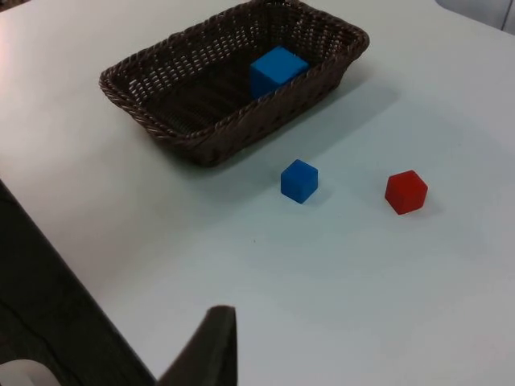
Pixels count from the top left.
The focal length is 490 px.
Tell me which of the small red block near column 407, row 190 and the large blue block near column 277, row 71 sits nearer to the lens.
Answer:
The small red block.
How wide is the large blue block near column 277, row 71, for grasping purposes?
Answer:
Approximately 2.5 in.
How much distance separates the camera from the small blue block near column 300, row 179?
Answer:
Approximately 19.7 in.
